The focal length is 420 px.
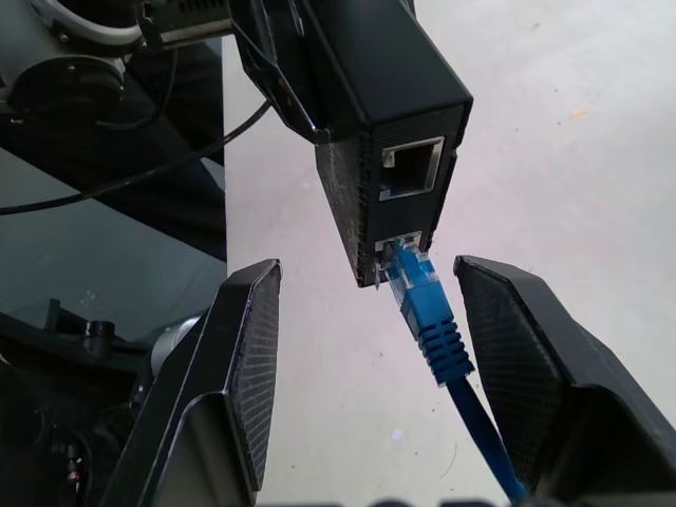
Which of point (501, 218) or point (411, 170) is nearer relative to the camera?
point (411, 170)

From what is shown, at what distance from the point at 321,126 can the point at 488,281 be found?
0.157ft

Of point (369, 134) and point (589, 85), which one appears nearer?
point (369, 134)

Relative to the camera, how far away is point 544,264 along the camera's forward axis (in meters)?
0.217

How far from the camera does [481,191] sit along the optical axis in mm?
256

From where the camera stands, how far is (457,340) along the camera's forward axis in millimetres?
91

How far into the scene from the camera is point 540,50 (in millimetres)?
291

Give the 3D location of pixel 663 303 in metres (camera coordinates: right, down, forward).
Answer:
(0.146, 0.022, 0.181)

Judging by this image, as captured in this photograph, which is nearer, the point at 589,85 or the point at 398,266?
the point at 398,266

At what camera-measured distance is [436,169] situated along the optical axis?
0.085 m

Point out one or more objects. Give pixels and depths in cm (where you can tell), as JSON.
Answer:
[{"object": "blue cable", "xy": [439, 343]}, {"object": "box", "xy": [370, 107], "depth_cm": 7.3}]

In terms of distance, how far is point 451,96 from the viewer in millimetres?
74

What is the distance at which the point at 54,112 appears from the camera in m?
0.231

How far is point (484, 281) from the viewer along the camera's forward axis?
90 millimetres

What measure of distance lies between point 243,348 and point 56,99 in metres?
0.231

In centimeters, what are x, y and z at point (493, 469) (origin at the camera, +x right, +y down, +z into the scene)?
(3.0, 4.1, 7.8)

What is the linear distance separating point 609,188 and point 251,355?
226 mm

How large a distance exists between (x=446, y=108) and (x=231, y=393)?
5.9cm
